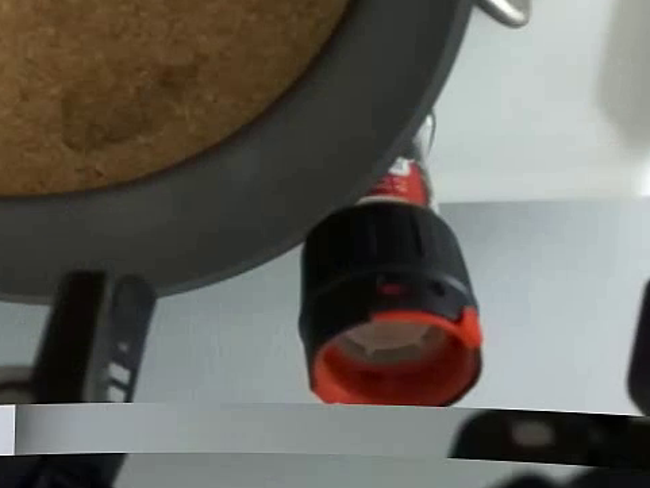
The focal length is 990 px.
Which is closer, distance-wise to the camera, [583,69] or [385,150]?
[385,150]

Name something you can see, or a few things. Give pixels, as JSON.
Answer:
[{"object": "red-topped glass jar", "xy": [389, 287]}]

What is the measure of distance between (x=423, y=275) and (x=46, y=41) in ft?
0.352

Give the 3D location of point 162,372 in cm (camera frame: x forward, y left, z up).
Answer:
(35.3, 5.9, -4.6)

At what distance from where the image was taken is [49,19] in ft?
0.754

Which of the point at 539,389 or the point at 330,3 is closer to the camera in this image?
the point at 330,3

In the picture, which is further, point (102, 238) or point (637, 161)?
point (637, 161)

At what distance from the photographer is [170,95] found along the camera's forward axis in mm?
251

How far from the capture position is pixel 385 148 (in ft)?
0.801

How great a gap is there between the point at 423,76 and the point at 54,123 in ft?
0.320

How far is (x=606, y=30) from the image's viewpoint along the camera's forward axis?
0.310 meters

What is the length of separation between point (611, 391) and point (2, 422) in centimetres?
27.7

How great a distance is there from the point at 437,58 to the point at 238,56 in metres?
0.051

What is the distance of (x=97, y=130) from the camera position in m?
0.258

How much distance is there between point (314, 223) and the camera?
261 mm

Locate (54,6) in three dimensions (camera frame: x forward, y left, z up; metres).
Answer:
(0.227, 0.064, 0.057)

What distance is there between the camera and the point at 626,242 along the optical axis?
0.384 m

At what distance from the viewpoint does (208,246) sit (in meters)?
0.273
